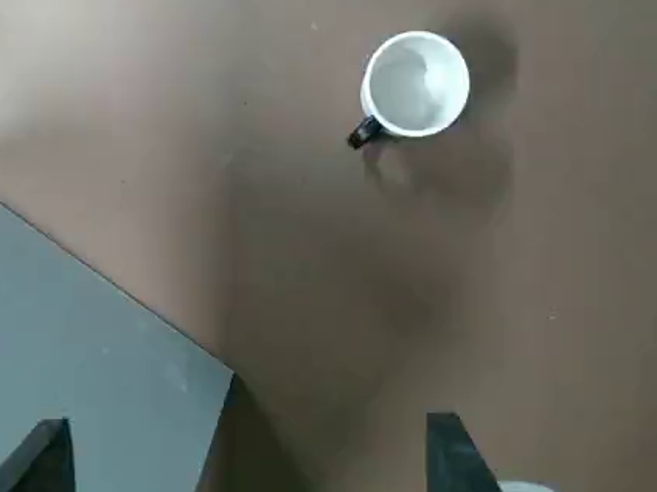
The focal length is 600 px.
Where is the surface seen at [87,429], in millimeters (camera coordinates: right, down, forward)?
(-152, 116, 376)

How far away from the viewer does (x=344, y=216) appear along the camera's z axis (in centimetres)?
63.6

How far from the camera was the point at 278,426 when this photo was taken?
26.05 inches

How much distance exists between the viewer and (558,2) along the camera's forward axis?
24.28 inches

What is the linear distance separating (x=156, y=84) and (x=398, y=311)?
0.35 m

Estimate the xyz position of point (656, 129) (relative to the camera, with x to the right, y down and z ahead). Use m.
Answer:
(0.339, -0.122, 0.638)

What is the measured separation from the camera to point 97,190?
2.043 feet

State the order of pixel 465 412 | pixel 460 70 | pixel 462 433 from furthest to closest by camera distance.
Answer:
1. pixel 465 412
2. pixel 460 70
3. pixel 462 433

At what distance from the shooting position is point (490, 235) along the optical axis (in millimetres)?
645

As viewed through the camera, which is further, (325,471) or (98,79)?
(325,471)

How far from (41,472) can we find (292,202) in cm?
51.8

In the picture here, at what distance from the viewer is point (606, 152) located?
0.64 metres

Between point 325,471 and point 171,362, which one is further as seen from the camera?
point 325,471

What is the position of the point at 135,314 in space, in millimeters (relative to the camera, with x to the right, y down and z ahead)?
(-196, 69, 604)

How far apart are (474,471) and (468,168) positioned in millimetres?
548

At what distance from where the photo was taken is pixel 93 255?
0.63 meters

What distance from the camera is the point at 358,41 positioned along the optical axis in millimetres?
614

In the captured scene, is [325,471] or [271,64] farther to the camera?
[325,471]

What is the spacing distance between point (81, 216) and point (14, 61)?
0.587 ft

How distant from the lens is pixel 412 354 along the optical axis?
2.157 feet

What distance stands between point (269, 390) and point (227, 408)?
0.05 meters

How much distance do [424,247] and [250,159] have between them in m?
0.20

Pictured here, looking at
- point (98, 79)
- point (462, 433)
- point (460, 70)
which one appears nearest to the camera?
point (462, 433)
